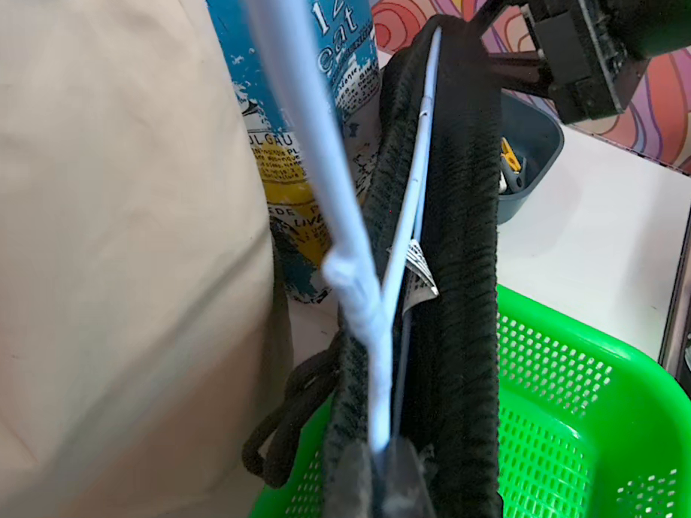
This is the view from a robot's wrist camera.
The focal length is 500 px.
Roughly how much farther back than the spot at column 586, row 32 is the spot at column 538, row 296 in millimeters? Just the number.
342
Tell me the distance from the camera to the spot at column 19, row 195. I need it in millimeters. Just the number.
132
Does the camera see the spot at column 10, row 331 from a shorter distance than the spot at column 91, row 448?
Yes
